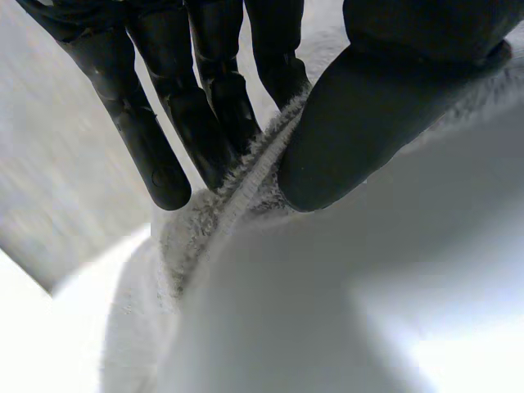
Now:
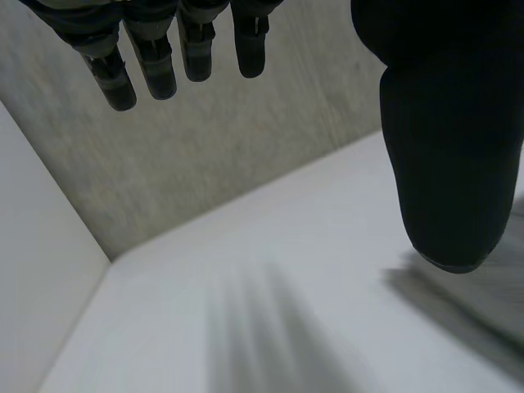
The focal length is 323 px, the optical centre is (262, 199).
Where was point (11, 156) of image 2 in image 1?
out of view
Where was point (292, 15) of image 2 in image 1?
out of view
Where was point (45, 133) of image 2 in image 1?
out of view
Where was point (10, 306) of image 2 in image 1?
out of view
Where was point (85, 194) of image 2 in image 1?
out of view
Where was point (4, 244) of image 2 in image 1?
out of view
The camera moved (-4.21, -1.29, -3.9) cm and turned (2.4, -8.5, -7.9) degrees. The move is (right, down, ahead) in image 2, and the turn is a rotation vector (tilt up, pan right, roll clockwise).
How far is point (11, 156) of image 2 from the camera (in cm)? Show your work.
In image 1: out of view, so can't triangulate
Depth by eye ≈ 53.6 cm
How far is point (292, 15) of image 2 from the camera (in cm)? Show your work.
In image 1: out of view, so can't triangulate
Depth by eye ≈ 63.5 cm
